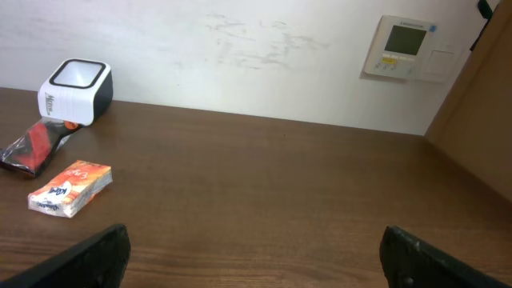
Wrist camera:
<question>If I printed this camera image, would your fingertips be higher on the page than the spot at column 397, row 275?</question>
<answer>yes</answer>
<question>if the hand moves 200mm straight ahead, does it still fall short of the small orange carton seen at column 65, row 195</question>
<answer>no</answer>
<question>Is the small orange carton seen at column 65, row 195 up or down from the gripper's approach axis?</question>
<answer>down</answer>
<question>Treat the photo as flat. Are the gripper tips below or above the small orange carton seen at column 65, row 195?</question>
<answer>below</answer>
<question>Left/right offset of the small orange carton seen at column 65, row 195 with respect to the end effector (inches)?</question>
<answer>left by 8.3in</answer>
